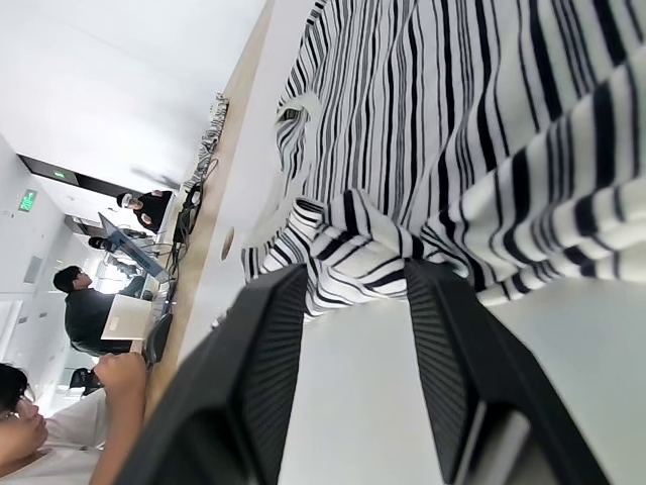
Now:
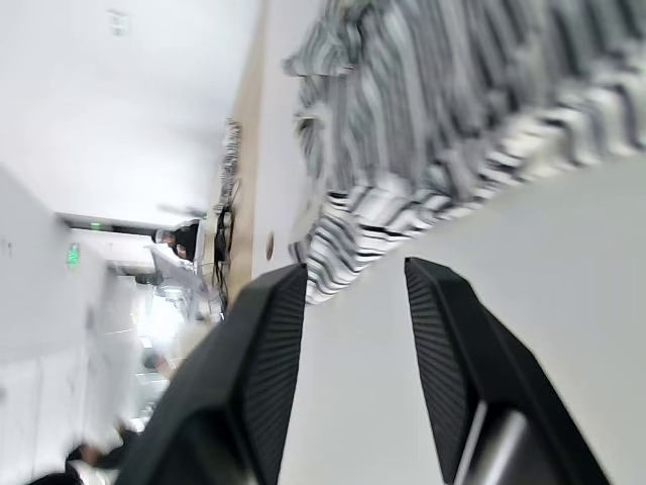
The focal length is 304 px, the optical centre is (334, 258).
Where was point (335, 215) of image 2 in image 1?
[301, 230]
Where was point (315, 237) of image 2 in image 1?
[270, 251]
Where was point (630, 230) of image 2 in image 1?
out of view
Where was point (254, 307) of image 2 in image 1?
on the gripper
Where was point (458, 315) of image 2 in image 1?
on the gripper
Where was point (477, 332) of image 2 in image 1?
on the gripper
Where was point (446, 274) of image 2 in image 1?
on the gripper
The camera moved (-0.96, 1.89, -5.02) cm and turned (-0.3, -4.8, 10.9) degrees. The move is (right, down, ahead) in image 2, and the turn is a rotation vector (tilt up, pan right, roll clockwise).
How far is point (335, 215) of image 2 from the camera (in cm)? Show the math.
Match in image 1: (301, 230)
Lens distortion: small
Without the rotation = (301, 230) rotated by (0.3, 4.8, -10.9) degrees = (322, 233)
Disparity in y = 233 − 215 = 18 px
Pixels from centre = 233 − 258 = -25 px
Depth = (focal length × move down − pixels from centre × move ahead) / disparity = (304 × 1.89 − (-25) × (-5.02)) / 18 = (574.56 − 125.5) / 18 = 449.06 / 18 = 24.9 cm
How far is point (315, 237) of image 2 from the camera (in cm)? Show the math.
Match in image 1: (270, 251)
Lens distortion: small
Without the rotation = (270, 251) rotated by (0.3, 4.8, -10.9) degrees = (296, 259)
Disparity in y = 259 − 237 = 22 px
Pixels from centre = 259 − 258 = 1 px
Depth = (focal length × move down − pixels from centre × move ahead) / disparity = (304 × 1.89 − 1 × (-5.02)) / 22 = (574.56 − (-5.02)) / 22 = 579.58 / 22 = 26.3 cm
